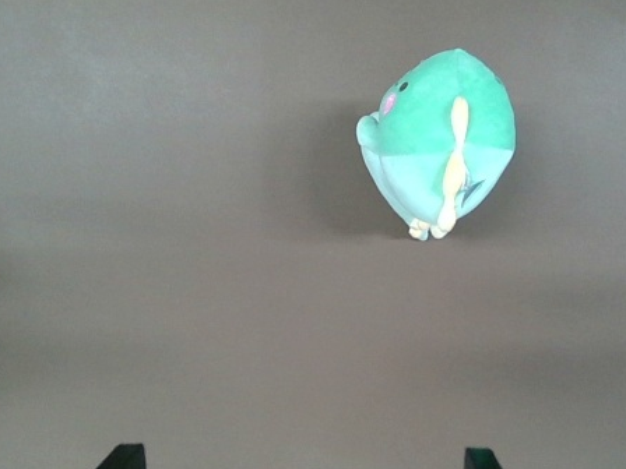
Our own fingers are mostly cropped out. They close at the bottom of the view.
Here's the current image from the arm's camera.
Image vertical correction to aim the jaws at the green plush dinosaur toy: up
forward reach from fingertips to the green plush dinosaur toy: 23 cm
left or right from the jaws to the green plush dinosaur toy: right
